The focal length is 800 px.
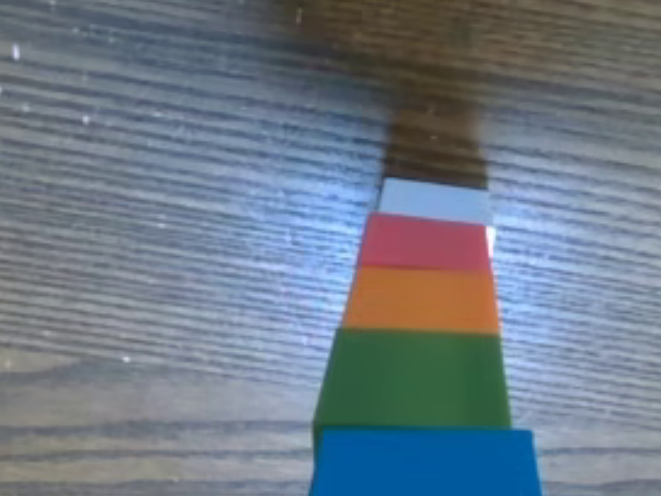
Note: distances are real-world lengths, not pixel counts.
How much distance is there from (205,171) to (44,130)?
38mm

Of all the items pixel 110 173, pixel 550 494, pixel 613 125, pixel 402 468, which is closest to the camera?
pixel 402 468

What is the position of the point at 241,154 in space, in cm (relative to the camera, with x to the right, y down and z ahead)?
(-2.1, -2.2, 19.9)

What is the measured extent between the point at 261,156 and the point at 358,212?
1.06 inches

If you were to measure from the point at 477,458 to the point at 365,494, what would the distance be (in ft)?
0.045

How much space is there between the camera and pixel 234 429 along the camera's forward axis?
0.752 feet

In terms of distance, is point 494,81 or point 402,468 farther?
point 494,81

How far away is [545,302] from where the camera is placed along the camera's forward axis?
0.667 feet

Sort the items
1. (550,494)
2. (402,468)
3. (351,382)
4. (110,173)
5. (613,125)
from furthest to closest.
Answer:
(550,494), (110,173), (613,125), (351,382), (402,468)

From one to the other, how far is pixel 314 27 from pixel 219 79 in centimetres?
2.5

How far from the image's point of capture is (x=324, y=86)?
0.625 ft

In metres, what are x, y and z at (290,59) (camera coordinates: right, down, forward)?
(-0.008, -0.043, 0.189)

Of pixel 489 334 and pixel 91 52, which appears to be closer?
pixel 489 334

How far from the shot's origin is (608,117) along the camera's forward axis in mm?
184

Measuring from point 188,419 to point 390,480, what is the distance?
15.4cm

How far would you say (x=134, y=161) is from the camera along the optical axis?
20.3 cm

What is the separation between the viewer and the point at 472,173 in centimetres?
19.3

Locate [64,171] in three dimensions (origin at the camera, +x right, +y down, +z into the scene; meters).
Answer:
(-0.064, -0.018, 0.206)

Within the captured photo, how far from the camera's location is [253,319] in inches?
8.48

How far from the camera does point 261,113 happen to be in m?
0.195

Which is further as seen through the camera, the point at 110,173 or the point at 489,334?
the point at 110,173

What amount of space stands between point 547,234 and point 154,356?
0.111 meters

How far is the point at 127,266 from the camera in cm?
21.4
